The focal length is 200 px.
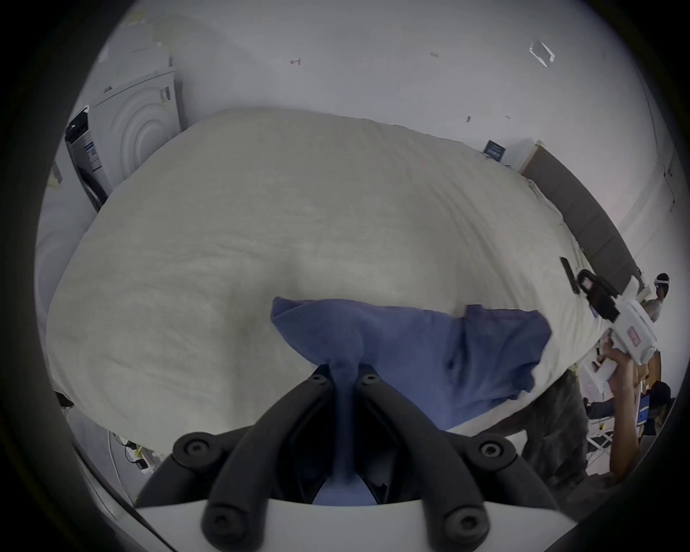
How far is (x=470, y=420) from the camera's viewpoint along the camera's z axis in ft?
0.666

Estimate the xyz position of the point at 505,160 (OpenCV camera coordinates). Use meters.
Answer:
(1.158, -0.841, 1.011)

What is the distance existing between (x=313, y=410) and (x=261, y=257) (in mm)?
248

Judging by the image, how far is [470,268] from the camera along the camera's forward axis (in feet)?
1.149

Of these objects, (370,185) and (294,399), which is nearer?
(294,399)

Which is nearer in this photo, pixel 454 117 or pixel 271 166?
pixel 271 166

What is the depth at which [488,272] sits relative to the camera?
0.357 m

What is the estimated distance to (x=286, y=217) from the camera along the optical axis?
0.326m

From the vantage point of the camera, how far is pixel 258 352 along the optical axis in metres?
0.212

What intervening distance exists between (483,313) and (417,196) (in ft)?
0.983

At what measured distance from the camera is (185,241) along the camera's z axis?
26.5 centimetres

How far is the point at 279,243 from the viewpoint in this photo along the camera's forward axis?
296mm

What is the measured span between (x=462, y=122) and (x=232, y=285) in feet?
4.553

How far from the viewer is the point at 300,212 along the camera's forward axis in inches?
13.31

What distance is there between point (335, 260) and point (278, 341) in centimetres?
14.0

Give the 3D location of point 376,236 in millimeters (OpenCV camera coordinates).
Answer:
(53, -69, 340)

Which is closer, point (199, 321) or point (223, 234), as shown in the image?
point (199, 321)
